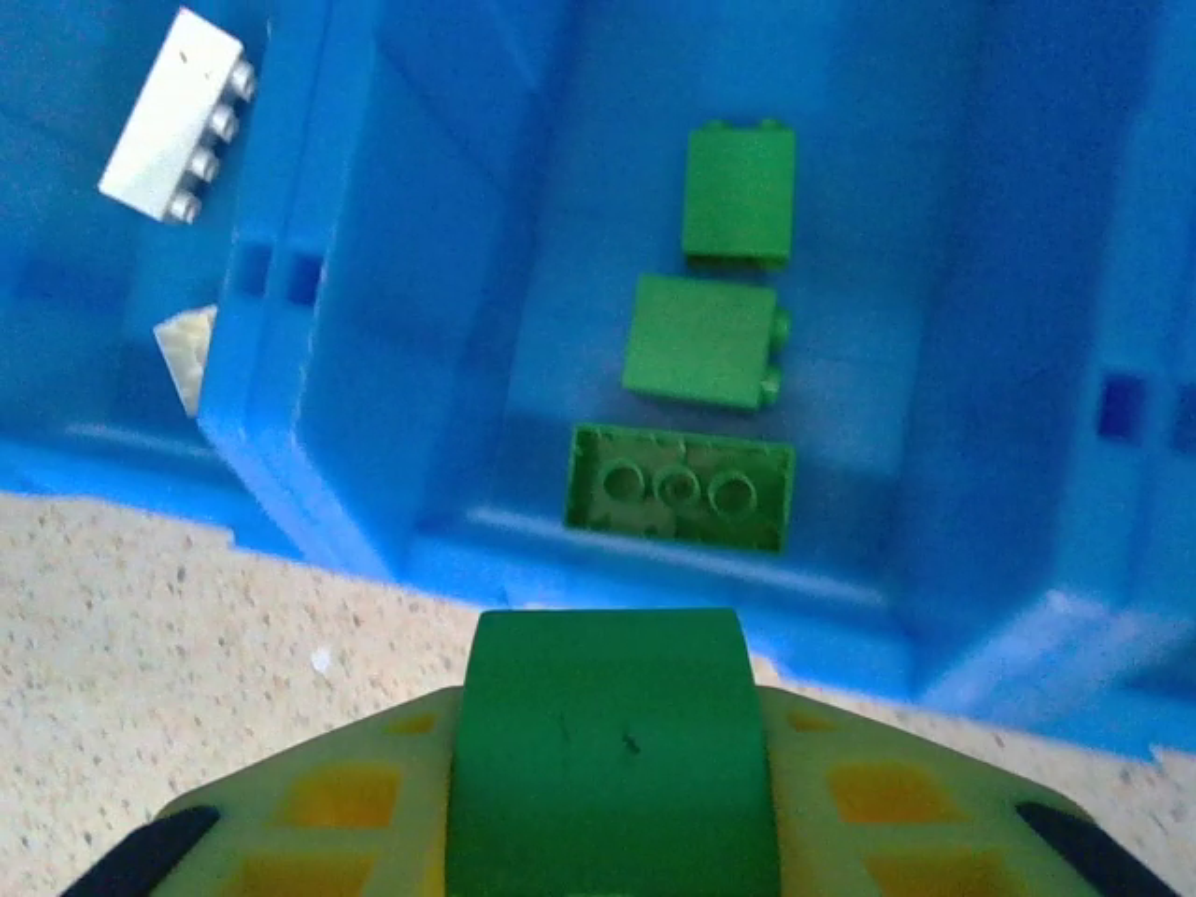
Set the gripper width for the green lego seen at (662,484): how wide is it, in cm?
I'd say 3 cm.
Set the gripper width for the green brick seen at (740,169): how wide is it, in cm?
I'd say 3 cm.
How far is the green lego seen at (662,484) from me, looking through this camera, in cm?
It's 21 cm away.
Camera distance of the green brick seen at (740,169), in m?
Approximately 0.22 m.
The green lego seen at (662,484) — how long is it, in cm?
around 6 cm
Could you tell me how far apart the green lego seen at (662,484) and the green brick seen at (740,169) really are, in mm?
It comes to 97 mm.
